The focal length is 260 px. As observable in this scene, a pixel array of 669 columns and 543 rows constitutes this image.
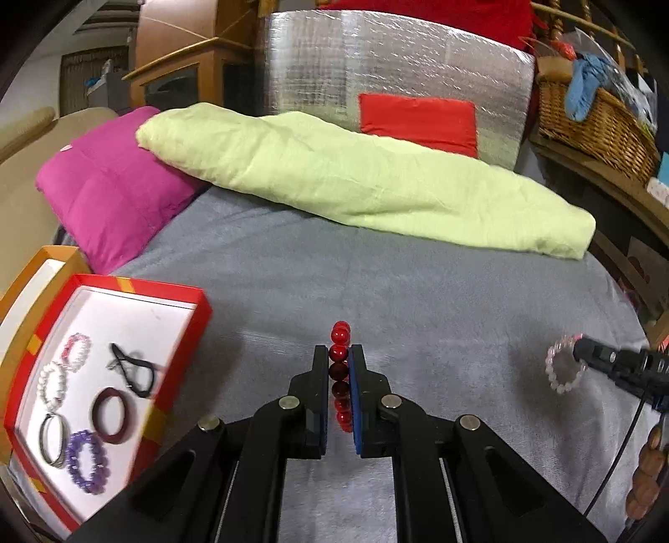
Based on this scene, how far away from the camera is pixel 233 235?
1.089 ft

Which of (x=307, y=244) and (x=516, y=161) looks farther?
(x=516, y=161)

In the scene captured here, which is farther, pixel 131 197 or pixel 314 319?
pixel 131 197

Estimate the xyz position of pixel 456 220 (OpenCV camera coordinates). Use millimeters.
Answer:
(188, -100, 352)

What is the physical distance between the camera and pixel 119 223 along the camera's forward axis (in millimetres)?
279

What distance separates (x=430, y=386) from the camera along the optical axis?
183mm

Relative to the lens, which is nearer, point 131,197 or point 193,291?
point 193,291

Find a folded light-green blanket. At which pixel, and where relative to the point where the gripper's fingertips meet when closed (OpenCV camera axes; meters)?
(355, 175), offset (0.030, -0.187, 0.197)

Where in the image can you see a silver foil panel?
(397, 62)

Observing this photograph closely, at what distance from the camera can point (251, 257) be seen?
30.0cm

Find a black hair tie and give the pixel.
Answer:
(134,369)

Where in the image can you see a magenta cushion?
(113, 188)

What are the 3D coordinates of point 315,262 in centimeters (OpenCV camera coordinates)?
(-2.2, -2.7, 29.8)

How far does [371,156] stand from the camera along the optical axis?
0.347 metres

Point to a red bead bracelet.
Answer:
(340, 353)

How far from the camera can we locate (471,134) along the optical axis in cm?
65.5

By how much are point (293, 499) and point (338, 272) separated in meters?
0.227

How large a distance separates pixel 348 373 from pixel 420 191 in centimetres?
31.1

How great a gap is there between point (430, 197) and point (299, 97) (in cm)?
72.5

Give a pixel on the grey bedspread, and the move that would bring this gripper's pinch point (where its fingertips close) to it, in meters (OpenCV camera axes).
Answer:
(418,292), offset (0.091, -0.028, 0.136)

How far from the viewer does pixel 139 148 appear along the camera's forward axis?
0.307 m

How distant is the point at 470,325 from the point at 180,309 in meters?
0.292

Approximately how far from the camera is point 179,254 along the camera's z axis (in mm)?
301
